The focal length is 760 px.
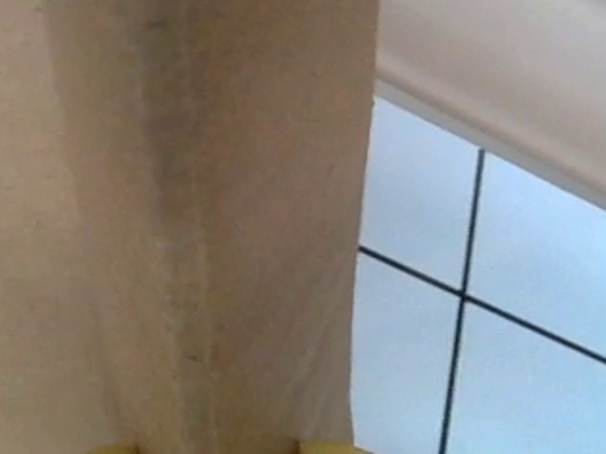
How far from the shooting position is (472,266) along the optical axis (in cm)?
41.5

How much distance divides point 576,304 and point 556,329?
0.076ft

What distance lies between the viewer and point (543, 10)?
408mm

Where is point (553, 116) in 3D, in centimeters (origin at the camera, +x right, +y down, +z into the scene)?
(14.4, -6.5, 46.4)

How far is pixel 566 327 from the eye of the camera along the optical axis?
1.399ft

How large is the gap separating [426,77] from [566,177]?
105mm

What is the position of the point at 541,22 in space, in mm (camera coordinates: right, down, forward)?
(123, -108, 414)

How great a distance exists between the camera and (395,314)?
382mm

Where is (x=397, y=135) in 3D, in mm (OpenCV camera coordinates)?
(51, -51, 431)

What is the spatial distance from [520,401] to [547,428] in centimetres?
1.8

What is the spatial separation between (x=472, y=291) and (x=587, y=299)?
0.077 m

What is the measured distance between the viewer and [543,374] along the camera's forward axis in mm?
407

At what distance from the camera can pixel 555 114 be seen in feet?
1.517

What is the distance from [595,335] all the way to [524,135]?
122 mm

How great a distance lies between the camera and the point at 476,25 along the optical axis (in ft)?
1.387

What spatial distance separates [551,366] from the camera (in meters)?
0.411

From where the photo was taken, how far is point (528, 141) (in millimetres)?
475
